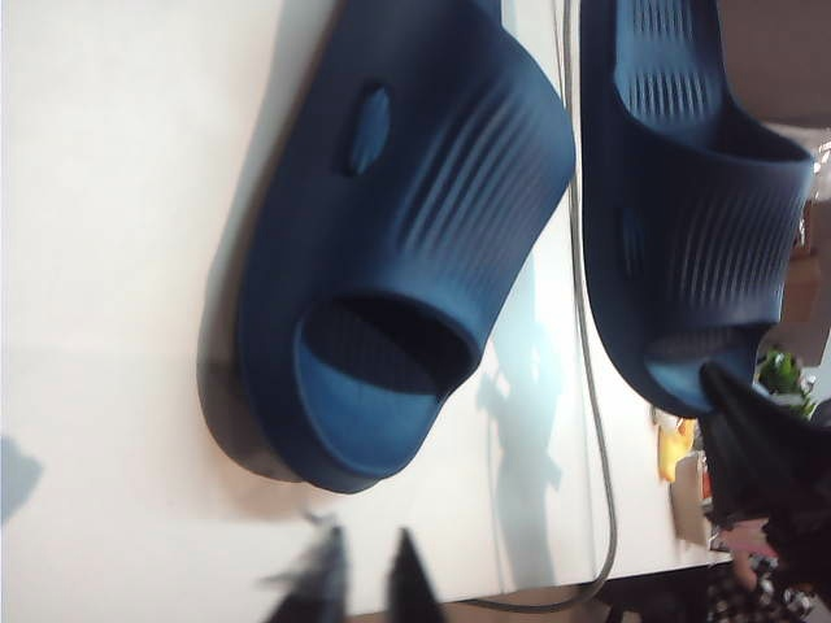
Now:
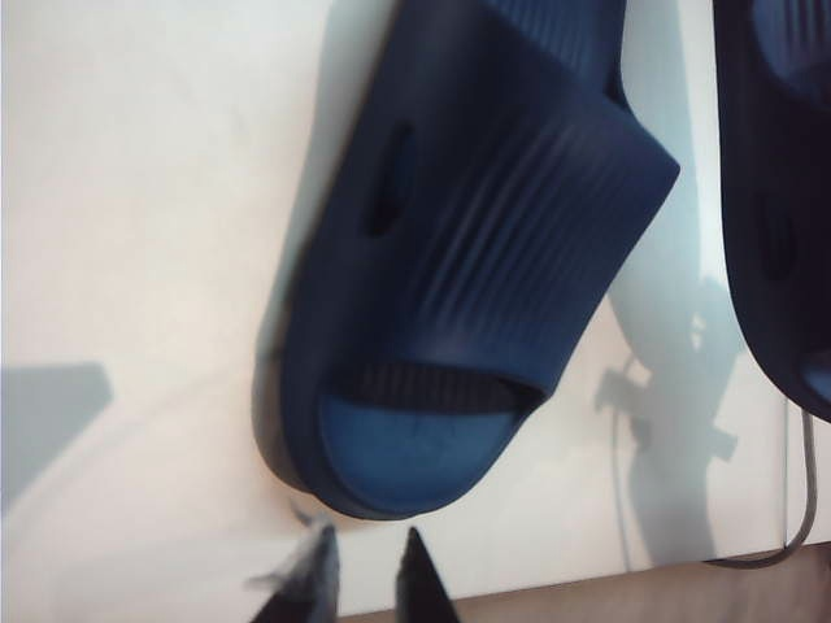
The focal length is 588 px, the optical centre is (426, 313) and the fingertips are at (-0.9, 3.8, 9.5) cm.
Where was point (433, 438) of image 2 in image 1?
[375, 406]
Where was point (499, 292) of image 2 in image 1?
[464, 241]
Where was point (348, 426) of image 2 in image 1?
[314, 376]
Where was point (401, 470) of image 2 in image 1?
[356, 432]
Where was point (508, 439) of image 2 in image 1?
[433, 418]
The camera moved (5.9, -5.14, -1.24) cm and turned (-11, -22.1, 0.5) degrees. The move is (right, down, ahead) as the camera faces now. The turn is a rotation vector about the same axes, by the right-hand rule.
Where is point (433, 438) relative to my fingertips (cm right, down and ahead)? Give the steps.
Same point in image 1: (375, 406)
Lens distortion: small
With the camera's turn undone = (375, 406) rotated by (11, 22.1, -0.5) degrees = (608, 292)
Parallax in x = 608 - 433 = 175 px
Pixels from centre = 608 - 426 = 182 px
Depth = (focal length · move right - pixels from centre · move ahead) / parallax = (588 · 5.9 - 182 · (-1.24)) / 175 = (3469.2 - (-225.68)) / 175 = 3694.88 / 175 = 21.1 cm
Right of the camera = (x - centre x) · depth / focal length = (433 - 426) · 21.1 / 588 = 0.3 cm
Down from the camera = (y - centre y) · depth / focal length = (438 - 313) · 21.1 / 588 = 4.5 cm
Offset = (right, down, depth) - fingertips = (0.3, 4.5, 21.1) - (-0.9, 3.8, 9.5) = (1.2, 0.7, 11.6) cm
Is that point where the fingertips would close? no
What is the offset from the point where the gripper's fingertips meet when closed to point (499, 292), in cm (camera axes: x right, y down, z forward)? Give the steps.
Same point in image 1: (464, 241)
Lens distortion: small
With the camera's turn undone = (464, 241) rotated by (11, 22.1, -0.5) degrees = (718, 104)
Parallax in x = 718 - 499 = 219 px
Pixels from centre = 718 - 426 = 292 px
Depth = (focal length · move right - pixels from centre · move ahead) / parallax = (588 · 5.9 - 292 · (-1.24)) / 219 = (3469.2 - (-362.08)) / 219 = 3831.28 / 219 = 17.5 cm
Right of the camera = (x - centre x) · depth / focal length = (499 - 426) · 17.5 / 588 = 2.2 cm
Down from the camera = (y - centre y) · depth / focal length = (292 - 313) · 17.5 / 588 = -0.6 cm
Offset = (right, down, depth) - fingertips = (2.2, -0.6, 17.5) - (-0.9, 3.8, 9.5) = (3.1, -4.4, 8.0) cm
Is that point where the fingertips would close? no
